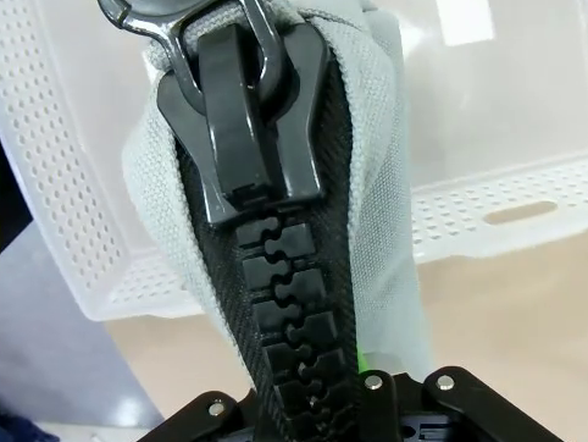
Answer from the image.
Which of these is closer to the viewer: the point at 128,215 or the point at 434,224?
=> the point at 434,224
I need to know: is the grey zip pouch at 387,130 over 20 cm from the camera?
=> no
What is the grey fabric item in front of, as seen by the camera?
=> It is in front of a white plastic basket with small holes in it.
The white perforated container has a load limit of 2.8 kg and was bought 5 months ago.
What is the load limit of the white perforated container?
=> Its load limit is 2.8 kg.
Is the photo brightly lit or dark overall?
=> The photo is brightly lit overall.
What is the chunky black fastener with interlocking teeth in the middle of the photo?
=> It is a large black zipper.
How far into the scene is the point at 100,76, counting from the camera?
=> 30.1 cm
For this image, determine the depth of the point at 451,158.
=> 30.6 cm
